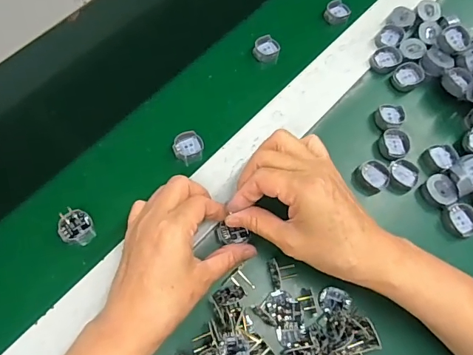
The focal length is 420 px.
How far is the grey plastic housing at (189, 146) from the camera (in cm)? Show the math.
Opposite edges: (187, 130), (187, 165)
Physical size ≈ 3.5 cm
Size in pixels = 165 - 130 = 35 px
Depth = focal length × physical size / size in pixels = 420 × 3.5 / 35 = 42.0 cm
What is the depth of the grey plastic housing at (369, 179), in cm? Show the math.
Opposite edges: (352, 178), (389, 178)
Physical size ≈ 3.5 cm
Size in pixels = 389 - 352 = 37 px
Depth = focal length × physical size / size in pixels = 420 × 3.5 / 37 = 39.7 cm
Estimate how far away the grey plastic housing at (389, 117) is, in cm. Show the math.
Opposite edges: (373, 117), (405, 117)
Physical size ≈ 3.2 cm
Size in pixels = 405 - 373 = 32 px
Depth = focal length × physical size / size in pixels = 420 × 3.2 / 32 = 42.0 cm
